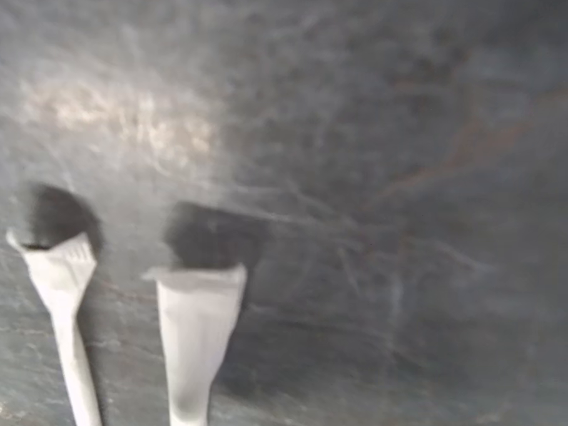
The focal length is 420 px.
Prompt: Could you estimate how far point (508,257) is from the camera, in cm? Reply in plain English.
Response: Point (508,257) has a depth from the camera of 6.1 centimeters.

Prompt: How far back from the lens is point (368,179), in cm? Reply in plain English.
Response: The camera is separated from point (368,179) by 5.5 centimeters.

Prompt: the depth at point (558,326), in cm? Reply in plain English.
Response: The camera sees point (558,326) at a depth of 6.8 centimeters.

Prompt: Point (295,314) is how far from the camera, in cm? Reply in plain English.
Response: In this image, the depth of point (295,314) is roughly 7.4 centimeters.

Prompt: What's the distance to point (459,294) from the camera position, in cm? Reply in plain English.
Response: From where the picture was taken, point (459,294) is about 6.7 centimeters away.

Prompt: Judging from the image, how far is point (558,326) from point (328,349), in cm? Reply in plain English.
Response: From point (558,326) to point (328,349) it is 3.2 centimeters.

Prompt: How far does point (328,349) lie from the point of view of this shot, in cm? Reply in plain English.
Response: From where the picture was taken, point (328,349) is about 8.0 centimeters away.

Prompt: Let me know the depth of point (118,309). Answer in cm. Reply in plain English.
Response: From the lens, point (118,309) is about 8.1 centimeters away.

